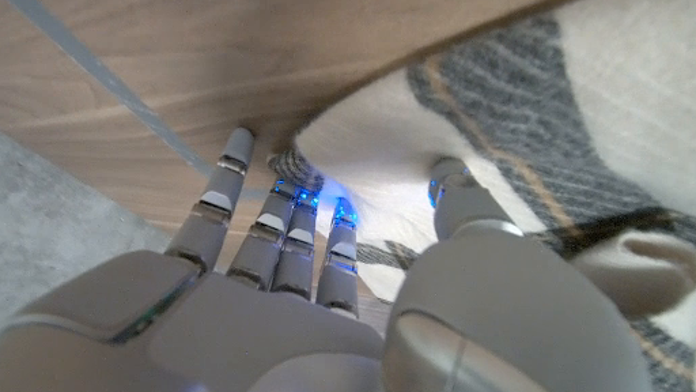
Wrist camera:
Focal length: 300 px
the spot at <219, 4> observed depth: 10 centimetres
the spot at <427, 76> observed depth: 11 centimetres
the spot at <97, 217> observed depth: 34 centimetres
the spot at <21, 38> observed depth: 14 centimetres
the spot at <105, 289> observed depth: 6 centimetres
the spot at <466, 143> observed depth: 12 centimetres
